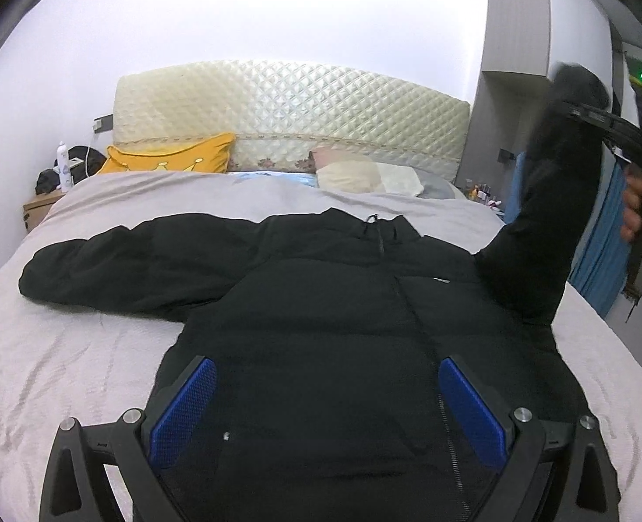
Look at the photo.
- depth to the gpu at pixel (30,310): Not visible.
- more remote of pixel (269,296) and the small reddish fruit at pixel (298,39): Not visible.
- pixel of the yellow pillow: (170,159)
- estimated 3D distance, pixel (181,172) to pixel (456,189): 1069 mm.
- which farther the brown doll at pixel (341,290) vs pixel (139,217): Brown doll not visible.
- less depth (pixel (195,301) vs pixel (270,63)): Pixel (195,301).
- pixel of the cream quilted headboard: (288,104)
